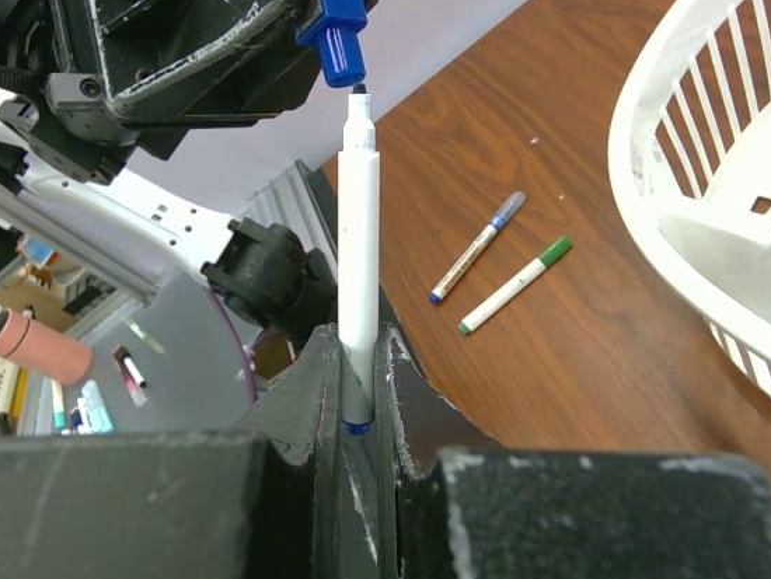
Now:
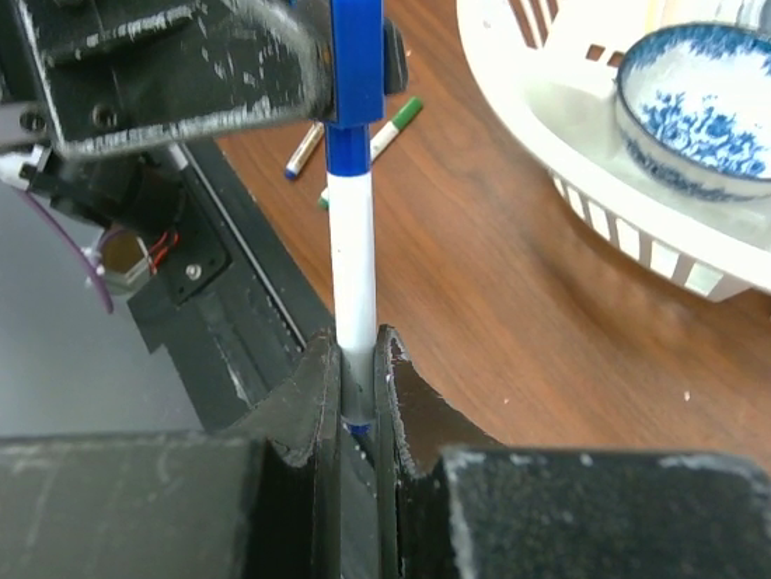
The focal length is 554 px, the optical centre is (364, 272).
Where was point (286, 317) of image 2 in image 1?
hidden
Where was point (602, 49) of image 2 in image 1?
[770, 202]
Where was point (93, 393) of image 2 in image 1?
hidden
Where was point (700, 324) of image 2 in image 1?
out of view
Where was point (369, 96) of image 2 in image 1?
moved
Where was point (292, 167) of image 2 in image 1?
[437, 292]
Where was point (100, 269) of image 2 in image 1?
[252, 366]
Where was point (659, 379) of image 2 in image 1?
out of view
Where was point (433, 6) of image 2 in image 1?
[589, 155]
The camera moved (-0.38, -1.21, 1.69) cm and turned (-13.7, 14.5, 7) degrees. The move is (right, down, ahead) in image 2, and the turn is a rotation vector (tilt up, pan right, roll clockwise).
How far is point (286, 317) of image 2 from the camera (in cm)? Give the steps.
Same point in image 1: hidden, so can't triangulate
Depth by eye ~ 47.0 cm
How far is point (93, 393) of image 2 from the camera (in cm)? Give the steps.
Same point in image 1: hidden, so can't triangulate
Depth by eye ~ 52.4 cm
